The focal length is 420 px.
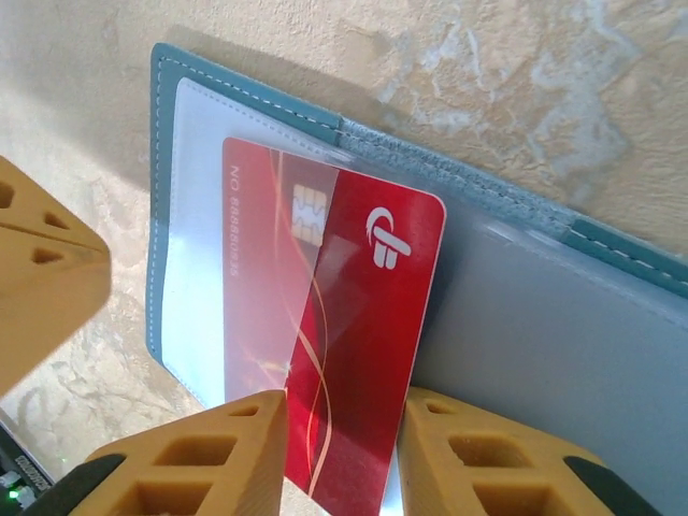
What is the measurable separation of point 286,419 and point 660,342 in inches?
2.76

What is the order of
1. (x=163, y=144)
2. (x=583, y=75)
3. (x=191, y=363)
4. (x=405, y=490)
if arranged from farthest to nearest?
(x=191, y=363)
(x=163, y=144)
(x=405, y=490)
(x=583, y=75)

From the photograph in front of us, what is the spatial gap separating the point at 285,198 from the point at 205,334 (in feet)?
0.19

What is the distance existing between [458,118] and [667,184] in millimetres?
33

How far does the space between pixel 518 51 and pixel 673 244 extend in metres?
0.04

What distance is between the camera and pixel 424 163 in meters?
0.08

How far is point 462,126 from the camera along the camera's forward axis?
0.07 metres

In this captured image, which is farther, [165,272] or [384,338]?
[165,272]

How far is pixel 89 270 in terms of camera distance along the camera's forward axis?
0.10m

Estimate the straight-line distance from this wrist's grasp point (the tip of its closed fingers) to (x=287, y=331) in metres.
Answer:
0.02

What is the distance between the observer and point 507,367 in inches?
3.06

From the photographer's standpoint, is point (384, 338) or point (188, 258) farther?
point (188, 258)

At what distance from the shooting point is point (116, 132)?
0.13 metres

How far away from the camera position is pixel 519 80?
6.7 centimetres

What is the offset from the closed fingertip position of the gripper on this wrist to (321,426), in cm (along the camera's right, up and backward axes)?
(-0.5, -0.5, -0.1)

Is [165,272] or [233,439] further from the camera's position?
[165,272]

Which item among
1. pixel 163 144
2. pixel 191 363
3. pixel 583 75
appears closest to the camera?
pixel 583 75

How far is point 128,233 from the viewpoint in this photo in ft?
0.48

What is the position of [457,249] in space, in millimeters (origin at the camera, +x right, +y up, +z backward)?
(21, 1, -77)

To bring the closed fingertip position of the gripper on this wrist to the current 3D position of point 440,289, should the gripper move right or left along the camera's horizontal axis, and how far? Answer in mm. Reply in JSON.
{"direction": "right", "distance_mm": 18}

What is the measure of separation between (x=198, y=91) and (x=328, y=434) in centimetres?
8.7

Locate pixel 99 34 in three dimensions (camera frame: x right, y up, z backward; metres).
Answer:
(-0.071, 0.065, -0.123)

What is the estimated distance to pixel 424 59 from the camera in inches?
2.91

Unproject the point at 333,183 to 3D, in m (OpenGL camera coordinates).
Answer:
(-0.001, 0.013, -0.078)

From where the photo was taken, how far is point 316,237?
0.08 meters

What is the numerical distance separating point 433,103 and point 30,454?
41.3 centimetres

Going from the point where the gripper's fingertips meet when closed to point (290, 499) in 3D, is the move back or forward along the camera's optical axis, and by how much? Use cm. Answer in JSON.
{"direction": "forward", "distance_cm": 4.5}
